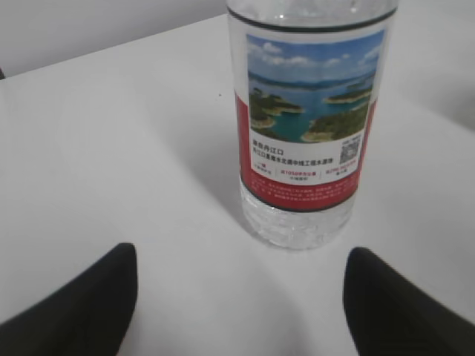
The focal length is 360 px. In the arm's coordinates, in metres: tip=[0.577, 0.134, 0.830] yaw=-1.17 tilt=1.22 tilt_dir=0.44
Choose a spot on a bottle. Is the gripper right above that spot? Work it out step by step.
Bottle: at (307, 55)
Spot straight below the gripper: (254, 341)
Gap right in the image ≈ 0.025 m
Gap up in the image ≈ 0.046 m
Image right, in the arm's axes = (cos(yaw), sin(yaw)) = (cos(-1.17), sin(-1.17)) = (0.390, -0.921)
Image up, in the arm's axes = (-sin(yaw), cos(yaw)) = (0.921, 0.390)
Move = gap right · image right + gap up · image up = 0.025 · (0.390, -0.921) + 0.046 · (0.921, 0.390) = (0.052, -0.005) m
Target = tip + move = (0.577, 0.134) + (0.052, -0.005) = (0.629, 0.129) m
Length of the move = √(0.052² + (-0.005)²) = 0.052 m
Lined up (within 0.02 m)? 0.052 ≥ 0.02, so no
